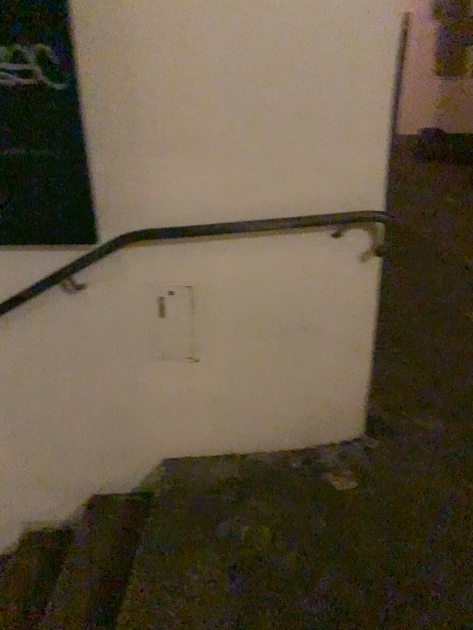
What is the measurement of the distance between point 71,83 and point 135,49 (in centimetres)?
19

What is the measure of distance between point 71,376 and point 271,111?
3.58 ft

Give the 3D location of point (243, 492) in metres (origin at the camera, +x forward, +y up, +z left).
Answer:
(1.77, -0.62, -0.03)

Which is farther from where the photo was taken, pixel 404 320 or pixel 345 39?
pixel 404 320

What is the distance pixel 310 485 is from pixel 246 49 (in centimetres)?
136

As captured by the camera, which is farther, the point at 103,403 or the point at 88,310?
the point at 103,403

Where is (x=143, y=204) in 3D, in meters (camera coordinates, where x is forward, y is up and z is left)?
(1.58, 0.31, 0.28)

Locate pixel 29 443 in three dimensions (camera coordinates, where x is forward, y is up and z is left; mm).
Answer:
(1926, -497, 759)

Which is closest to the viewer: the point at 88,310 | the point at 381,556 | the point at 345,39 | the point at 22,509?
the point at 345,39

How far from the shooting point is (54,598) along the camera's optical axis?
5.47 ft

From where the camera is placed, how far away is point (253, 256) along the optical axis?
5.41ft

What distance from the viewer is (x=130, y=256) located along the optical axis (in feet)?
5.37

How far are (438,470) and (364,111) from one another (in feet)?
3.90

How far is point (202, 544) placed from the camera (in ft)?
5.22

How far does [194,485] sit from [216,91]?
1273mm

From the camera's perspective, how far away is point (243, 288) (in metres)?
1.69

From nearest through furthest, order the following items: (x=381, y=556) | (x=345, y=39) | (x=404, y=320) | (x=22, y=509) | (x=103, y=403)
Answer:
(x=345, y=39) → (x=381, y=556) → (x=103, y=403) → (x=22, y=509) → (x=404, y=320)

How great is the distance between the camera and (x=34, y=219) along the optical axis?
1.52 m

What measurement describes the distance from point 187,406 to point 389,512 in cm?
75

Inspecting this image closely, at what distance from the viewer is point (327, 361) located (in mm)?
1825

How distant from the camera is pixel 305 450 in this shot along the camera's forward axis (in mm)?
1938

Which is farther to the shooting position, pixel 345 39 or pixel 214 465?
pixel 214 465

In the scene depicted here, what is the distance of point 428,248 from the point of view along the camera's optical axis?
3.88m
